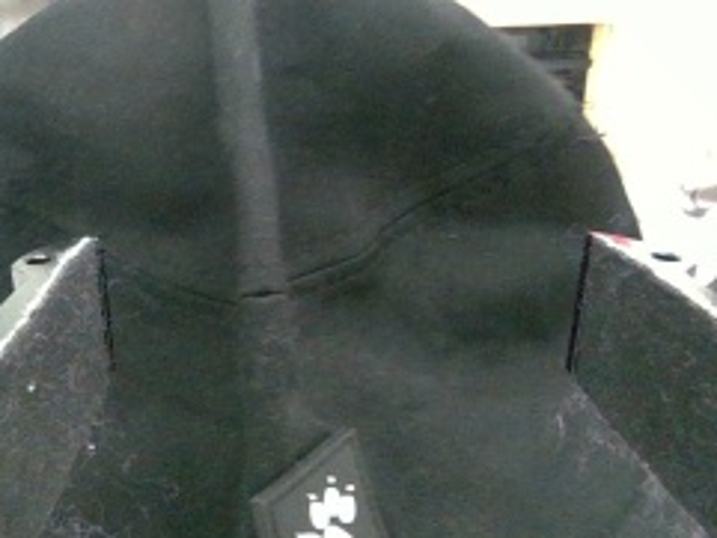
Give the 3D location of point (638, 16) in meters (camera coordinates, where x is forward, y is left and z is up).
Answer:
(2.608, -1.064, 0.976)

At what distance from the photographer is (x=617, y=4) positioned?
258.5cm

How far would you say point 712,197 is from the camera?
2.280m

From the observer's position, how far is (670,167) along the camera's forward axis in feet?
9.323

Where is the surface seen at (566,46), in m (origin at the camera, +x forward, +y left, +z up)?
(2.663, -0.816, 0.888)

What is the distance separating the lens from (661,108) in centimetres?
275.1

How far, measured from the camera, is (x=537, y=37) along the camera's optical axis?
266.0 cm

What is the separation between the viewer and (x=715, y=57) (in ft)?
8.826

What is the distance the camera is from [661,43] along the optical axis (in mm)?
2654

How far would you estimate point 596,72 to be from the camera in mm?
2673

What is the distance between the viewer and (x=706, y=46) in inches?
105.19

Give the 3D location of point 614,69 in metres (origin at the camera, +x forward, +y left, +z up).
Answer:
(2.678, -0.999, 0.791)
